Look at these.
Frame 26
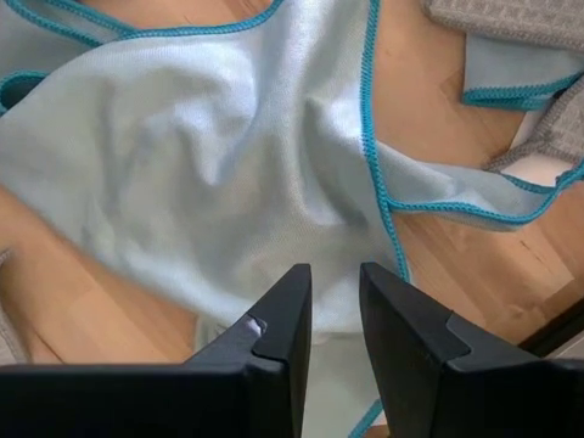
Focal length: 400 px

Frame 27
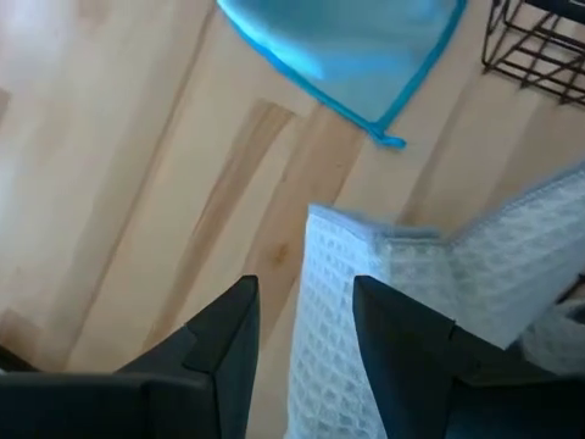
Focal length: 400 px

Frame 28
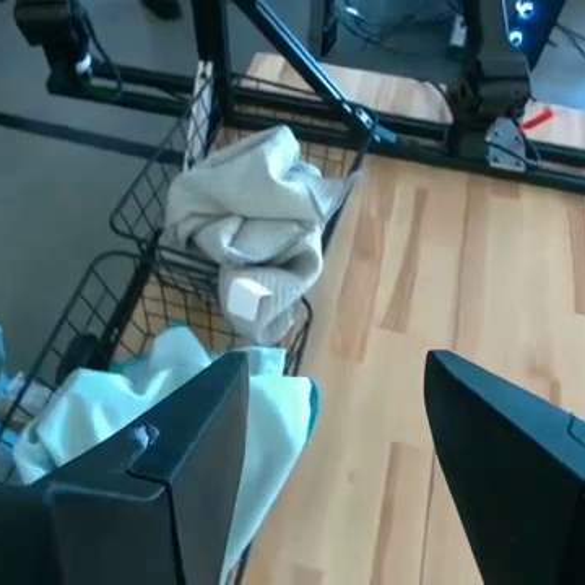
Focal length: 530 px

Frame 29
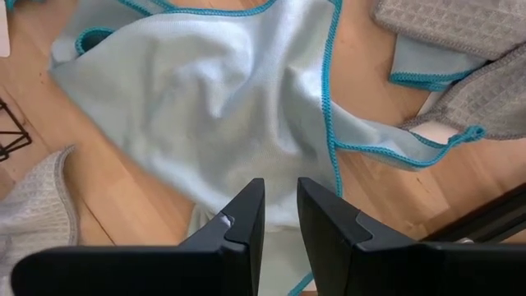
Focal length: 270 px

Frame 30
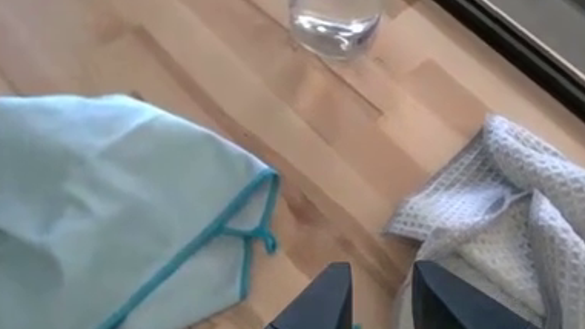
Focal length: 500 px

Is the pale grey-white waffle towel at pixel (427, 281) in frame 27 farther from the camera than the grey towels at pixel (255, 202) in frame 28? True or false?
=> false
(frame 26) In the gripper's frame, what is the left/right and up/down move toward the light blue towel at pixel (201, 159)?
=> left: 0.062 metres; up: 0.015 metres
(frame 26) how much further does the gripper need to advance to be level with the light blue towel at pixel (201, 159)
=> 0.092 metres
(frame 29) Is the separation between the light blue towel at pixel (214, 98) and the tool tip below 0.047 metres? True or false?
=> false
